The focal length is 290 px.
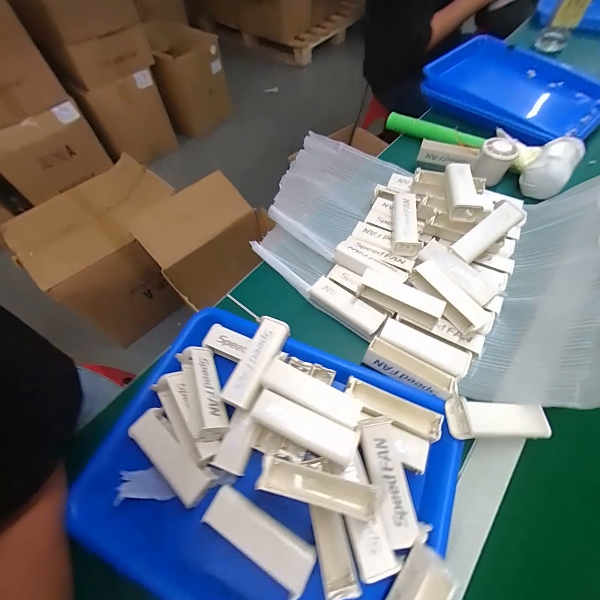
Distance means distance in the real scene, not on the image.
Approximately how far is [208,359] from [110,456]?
0.135 meters

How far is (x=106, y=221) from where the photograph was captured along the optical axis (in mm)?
925

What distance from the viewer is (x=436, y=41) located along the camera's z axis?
85.3cm

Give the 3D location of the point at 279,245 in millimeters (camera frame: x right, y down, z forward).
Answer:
(-33, -87, 465)

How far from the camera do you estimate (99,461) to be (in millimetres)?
298

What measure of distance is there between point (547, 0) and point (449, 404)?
3.946 ft

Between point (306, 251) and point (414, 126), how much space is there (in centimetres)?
36.3

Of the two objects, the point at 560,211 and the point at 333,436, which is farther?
the point at 560,211

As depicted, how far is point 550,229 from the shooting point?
42.0 centimetres

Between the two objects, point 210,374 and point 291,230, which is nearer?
point 210,374

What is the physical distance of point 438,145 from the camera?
0.507 metres

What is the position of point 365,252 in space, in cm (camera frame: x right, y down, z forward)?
(9.2, -6.6, 40.8)

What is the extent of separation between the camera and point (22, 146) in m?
1.271

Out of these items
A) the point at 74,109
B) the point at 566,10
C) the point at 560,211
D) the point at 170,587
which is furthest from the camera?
the point at 74,109

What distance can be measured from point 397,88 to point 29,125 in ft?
5.056

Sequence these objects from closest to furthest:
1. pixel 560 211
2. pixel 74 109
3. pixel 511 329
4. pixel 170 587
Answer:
pixel 170 587, pixel 511 329, pixel 560 211, pixel 74 109

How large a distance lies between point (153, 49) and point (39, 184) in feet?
3.779

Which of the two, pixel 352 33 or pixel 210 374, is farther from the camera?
pixel 352 33

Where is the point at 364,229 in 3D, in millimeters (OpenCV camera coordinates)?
(99, -108, 443)

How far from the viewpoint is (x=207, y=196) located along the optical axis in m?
0.955

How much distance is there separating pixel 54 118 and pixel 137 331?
1.009 m

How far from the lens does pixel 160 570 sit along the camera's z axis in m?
0.250

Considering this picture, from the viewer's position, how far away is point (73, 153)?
133.3 centimetres
